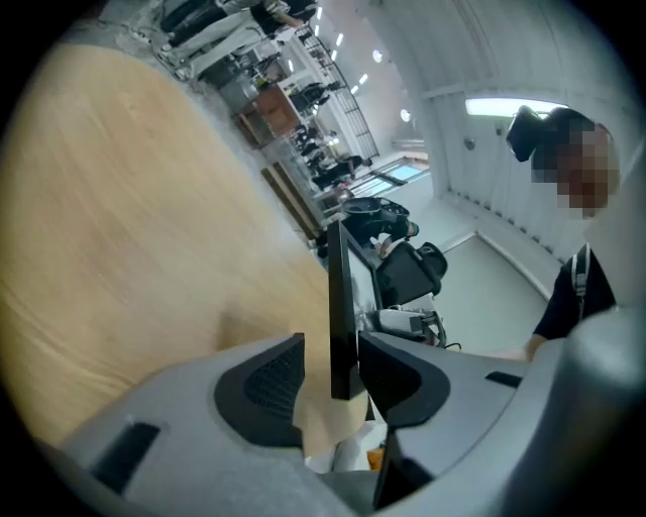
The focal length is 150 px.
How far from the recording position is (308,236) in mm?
2260

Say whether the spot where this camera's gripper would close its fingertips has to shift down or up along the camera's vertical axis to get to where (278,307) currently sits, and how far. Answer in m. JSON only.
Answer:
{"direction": "down", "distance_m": 0.034}

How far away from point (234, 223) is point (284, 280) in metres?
0.15

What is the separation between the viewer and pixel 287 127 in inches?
67.06

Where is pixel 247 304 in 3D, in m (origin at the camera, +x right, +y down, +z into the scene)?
(-0.113, 0.066, 0.196)

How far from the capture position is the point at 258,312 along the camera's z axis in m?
0.21

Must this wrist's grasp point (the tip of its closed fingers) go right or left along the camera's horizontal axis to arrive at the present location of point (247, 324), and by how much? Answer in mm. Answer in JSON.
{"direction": "left", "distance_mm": 115}

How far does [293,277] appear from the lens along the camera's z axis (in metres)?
0.35

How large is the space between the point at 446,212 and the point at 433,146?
1.28 metres

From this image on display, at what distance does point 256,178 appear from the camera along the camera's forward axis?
155.5cm

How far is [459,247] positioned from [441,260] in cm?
180.3

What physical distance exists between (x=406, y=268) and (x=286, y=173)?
6.600 ft

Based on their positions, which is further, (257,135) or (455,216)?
(455,216)

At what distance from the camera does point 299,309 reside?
0.31m

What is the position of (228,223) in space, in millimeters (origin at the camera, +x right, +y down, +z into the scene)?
(-162, -56, 220)

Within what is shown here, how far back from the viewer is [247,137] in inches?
66.02

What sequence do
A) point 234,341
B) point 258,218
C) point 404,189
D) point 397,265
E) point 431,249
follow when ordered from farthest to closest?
point 404,189 → point 397,265 → point 431,249 → point 258,218 → point 234,341

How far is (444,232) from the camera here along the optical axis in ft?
7.37

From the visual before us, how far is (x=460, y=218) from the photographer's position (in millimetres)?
2190

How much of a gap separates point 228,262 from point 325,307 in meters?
0.31

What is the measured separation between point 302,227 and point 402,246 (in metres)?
1.46

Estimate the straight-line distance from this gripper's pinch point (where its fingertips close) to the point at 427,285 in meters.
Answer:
0.97

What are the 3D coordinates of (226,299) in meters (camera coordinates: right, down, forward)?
(-0.127, 0.052, 0.168)

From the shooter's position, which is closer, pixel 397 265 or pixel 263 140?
pixel 397 265

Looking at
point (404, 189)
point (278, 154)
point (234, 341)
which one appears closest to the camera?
point (234, 341)

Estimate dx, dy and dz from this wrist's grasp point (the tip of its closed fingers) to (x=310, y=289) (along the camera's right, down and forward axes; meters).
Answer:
(-0.054, 0.031, 0.293)

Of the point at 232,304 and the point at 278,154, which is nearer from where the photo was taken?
the point at 232,304
